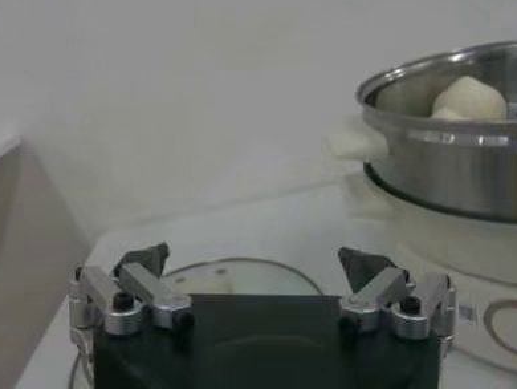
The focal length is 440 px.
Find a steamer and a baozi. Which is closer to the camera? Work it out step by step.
Steamer: at (515, 152), depth ≈ 28.1 cm
Baozi: at (472, 100), depth ≈ 45.6 cm
Comparison: 28.1 < 45.6
Answer: steamer
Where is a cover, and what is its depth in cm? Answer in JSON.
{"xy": [236, 276], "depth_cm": 55.6}
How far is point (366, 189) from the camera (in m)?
0.416
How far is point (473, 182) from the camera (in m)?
0.305
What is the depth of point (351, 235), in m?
0.586
